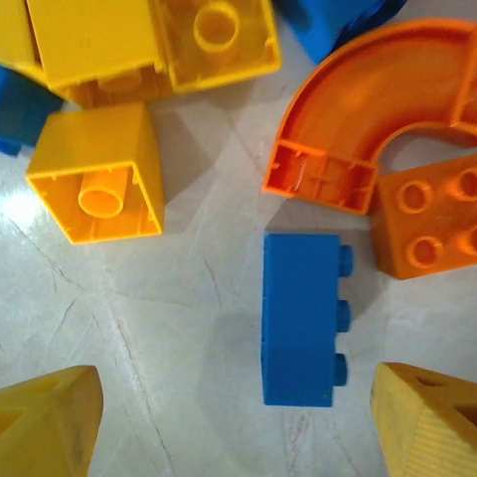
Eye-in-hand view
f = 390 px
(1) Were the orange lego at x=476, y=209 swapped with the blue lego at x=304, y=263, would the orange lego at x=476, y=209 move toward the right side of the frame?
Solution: no
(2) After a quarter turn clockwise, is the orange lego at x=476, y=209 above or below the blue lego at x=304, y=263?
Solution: below
